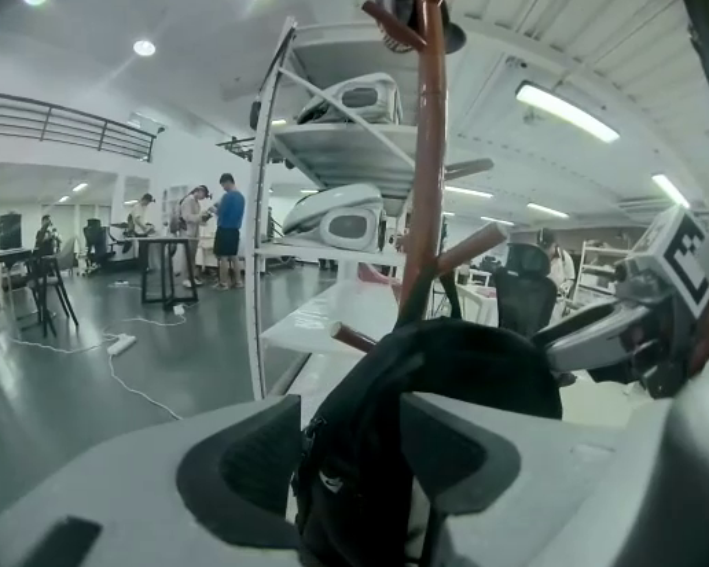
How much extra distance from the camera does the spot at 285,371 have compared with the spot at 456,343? roughly 43.2 in
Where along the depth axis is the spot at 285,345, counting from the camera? roughly 30.2 in
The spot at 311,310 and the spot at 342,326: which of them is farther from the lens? the spot at 311,310
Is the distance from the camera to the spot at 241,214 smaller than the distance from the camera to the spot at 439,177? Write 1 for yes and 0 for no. 0
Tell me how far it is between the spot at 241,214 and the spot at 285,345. roughly 104.2 in
